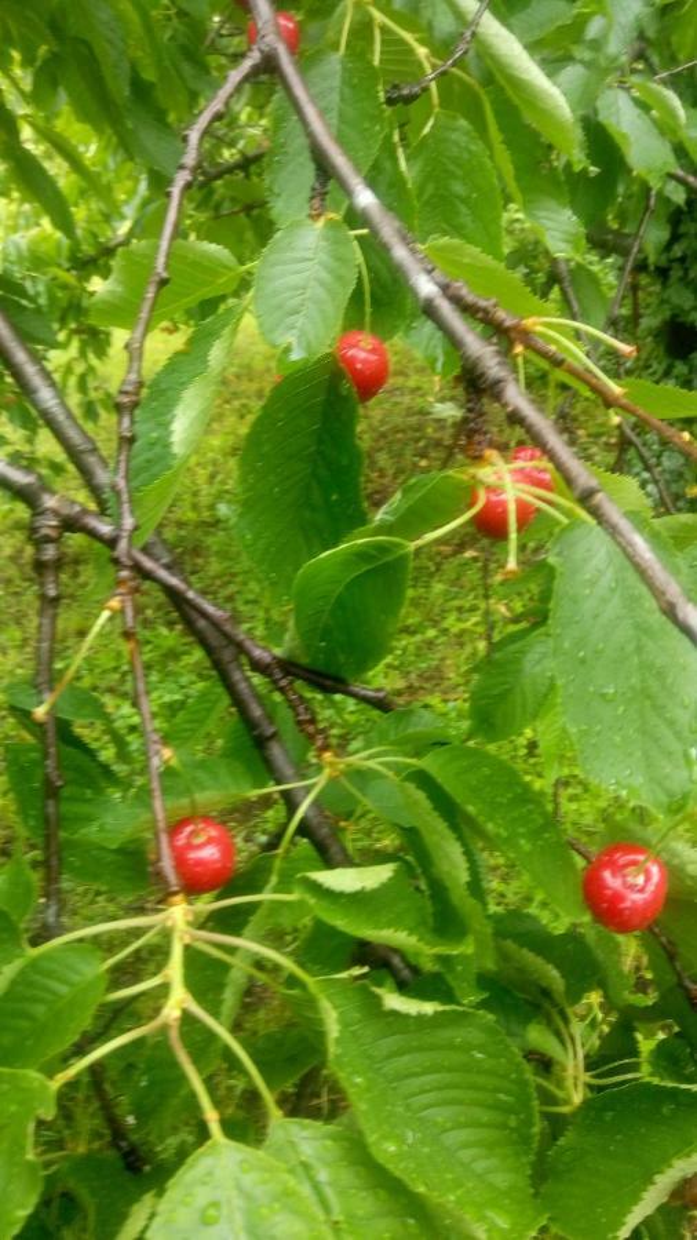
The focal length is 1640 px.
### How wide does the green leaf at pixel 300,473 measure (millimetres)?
around 37 millimetres

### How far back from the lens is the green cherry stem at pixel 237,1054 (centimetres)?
around 38.3 centimetres

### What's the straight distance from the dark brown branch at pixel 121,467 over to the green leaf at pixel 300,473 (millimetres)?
around 85 millimetres

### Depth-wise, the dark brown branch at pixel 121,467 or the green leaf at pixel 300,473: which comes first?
the dark brown branch

